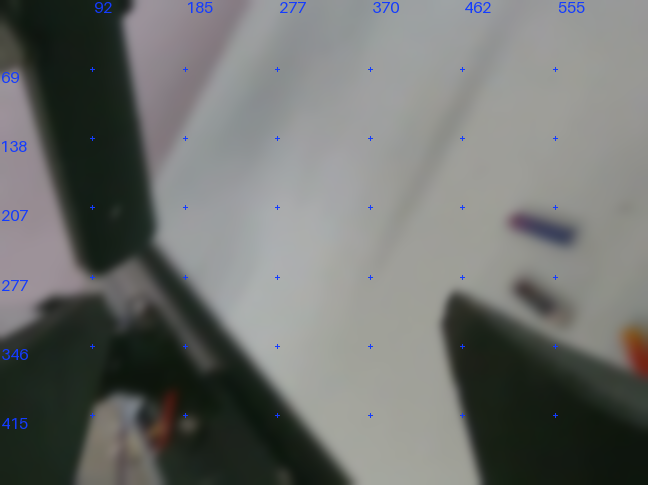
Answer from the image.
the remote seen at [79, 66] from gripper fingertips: 0.105 m
